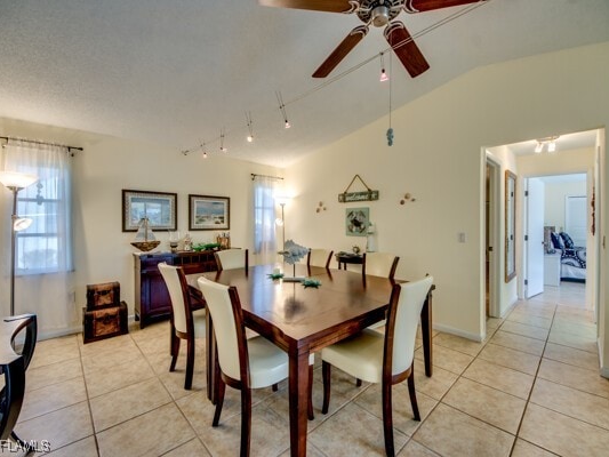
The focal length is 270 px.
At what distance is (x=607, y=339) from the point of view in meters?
2.14

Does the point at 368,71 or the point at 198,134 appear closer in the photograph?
the point at 368,71

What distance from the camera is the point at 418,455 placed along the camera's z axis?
4.91 ft

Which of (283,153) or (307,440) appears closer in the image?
(307,440)

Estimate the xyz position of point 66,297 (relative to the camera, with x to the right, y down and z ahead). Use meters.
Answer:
(-2.73, 0.80, 3.27)

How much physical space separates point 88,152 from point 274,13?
2898 mm

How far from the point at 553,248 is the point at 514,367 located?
18.5ft

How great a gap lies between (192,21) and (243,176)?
2.98 metres

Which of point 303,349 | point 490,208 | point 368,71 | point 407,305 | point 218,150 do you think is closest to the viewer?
point 303,349

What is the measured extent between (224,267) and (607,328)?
11.8ft

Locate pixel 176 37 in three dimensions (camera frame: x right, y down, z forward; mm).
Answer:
(-917, -1385, 2005)

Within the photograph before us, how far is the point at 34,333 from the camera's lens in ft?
5.86

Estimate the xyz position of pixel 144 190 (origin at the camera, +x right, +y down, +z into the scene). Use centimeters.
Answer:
(-216, -52, 380)

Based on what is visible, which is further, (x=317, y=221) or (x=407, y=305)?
(x=317, y=221)

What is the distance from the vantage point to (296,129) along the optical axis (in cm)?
377

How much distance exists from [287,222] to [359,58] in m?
3.31

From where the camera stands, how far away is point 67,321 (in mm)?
3307

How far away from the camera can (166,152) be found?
3.99 meters

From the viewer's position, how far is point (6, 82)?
7.77 feet

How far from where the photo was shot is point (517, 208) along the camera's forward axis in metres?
4.11

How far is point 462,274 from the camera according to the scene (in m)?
2.98

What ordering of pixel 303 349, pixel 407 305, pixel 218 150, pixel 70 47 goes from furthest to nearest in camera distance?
1. pixel 218 150
2. pixel 70 47
3. pixel 407 305
4. pixel 303 349

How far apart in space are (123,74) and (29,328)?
1995 millimetres
